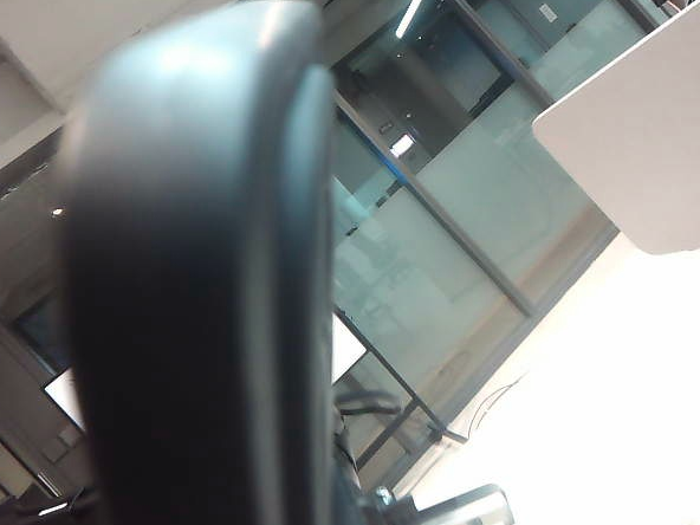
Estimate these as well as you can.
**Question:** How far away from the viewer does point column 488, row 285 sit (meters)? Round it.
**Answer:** 2.79 meters

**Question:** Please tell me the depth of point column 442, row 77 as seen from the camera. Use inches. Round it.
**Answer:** 115 inches

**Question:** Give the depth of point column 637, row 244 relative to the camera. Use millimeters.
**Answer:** 961 millimeters

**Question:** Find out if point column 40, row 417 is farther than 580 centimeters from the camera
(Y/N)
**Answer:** N

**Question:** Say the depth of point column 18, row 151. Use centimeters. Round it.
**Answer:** 204 centimeters

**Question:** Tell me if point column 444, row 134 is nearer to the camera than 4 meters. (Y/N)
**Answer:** Y

